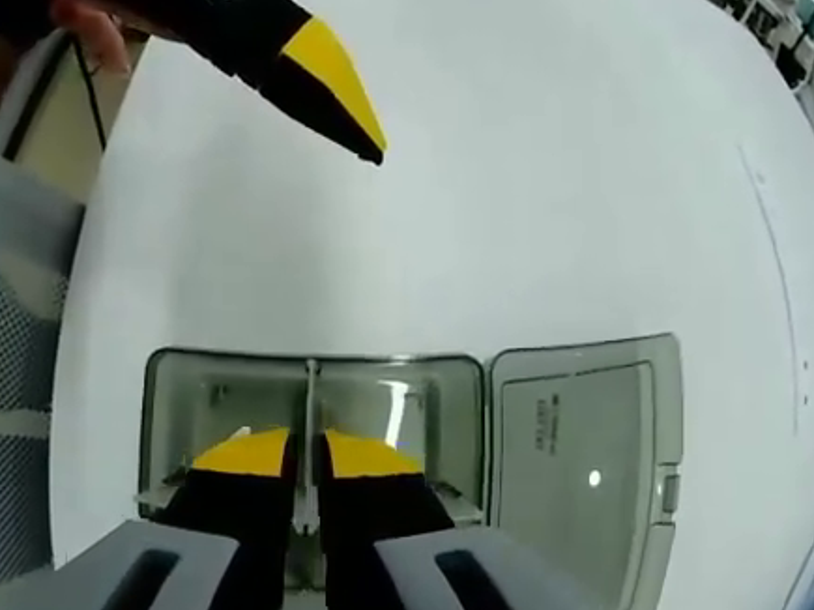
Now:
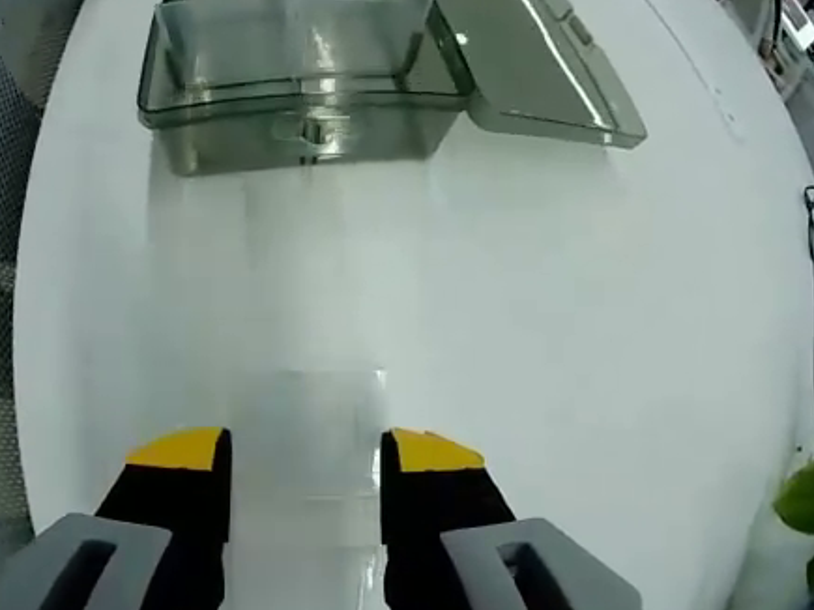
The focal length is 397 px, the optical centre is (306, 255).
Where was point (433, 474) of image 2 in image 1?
on the gripper
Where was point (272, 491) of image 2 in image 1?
out of view
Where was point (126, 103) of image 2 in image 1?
hidden
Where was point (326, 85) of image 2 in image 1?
hidden
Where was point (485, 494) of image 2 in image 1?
on the gripper
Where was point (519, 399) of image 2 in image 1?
out of view
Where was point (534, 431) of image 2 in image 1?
out of view
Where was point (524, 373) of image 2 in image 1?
out of view
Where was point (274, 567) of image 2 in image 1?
out of view
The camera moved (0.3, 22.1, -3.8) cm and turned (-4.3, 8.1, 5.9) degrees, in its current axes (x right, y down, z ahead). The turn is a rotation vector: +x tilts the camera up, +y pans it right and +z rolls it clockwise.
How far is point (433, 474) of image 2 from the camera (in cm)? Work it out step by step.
In image 1: it moves with the camera, so can't triangulate
Estimated depth ≈ 7.6 cm
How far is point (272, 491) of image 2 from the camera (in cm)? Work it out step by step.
In image 1: out of view, so can't triangulate
Estimated depth ≈ 12.3 cm
